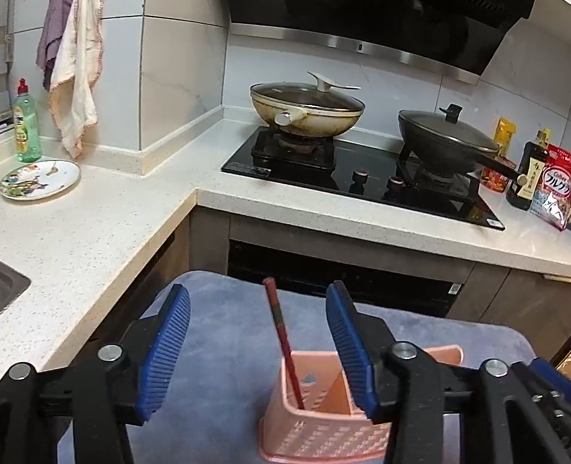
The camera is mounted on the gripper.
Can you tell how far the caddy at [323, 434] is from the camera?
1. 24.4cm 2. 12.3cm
1
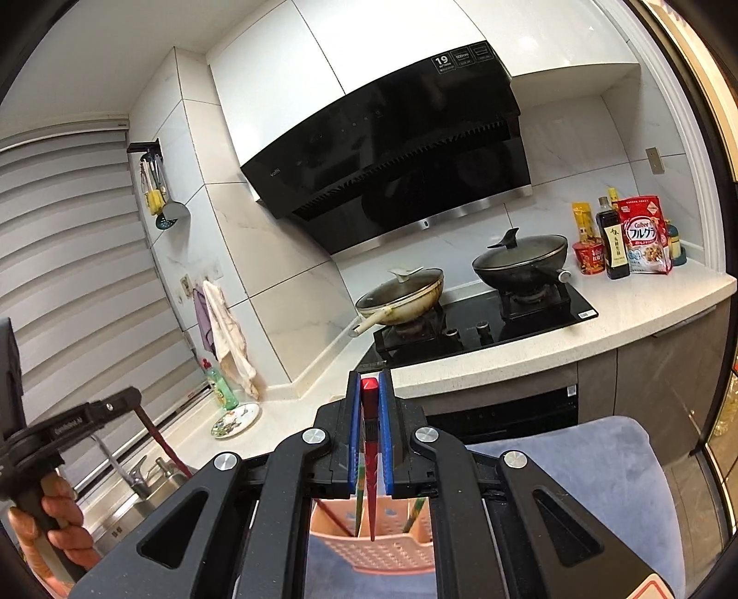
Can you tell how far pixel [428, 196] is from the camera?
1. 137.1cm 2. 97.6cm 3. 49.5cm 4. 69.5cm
2
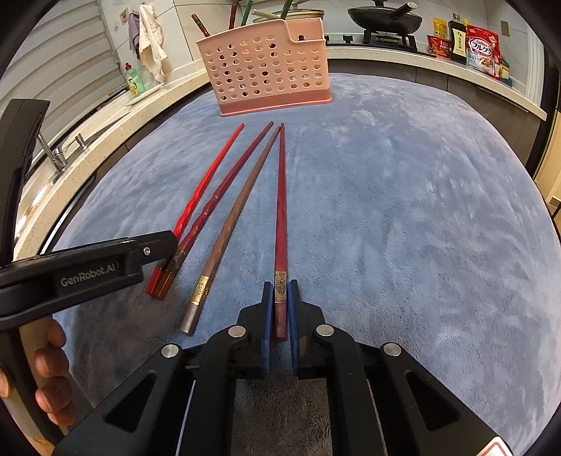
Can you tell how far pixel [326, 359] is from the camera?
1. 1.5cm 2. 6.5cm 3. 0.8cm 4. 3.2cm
2
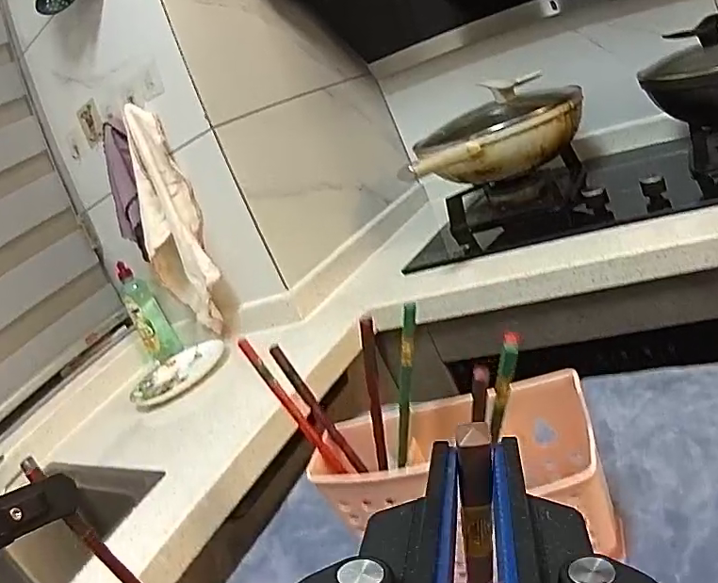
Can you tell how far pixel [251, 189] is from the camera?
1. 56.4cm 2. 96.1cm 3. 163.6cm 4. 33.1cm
2
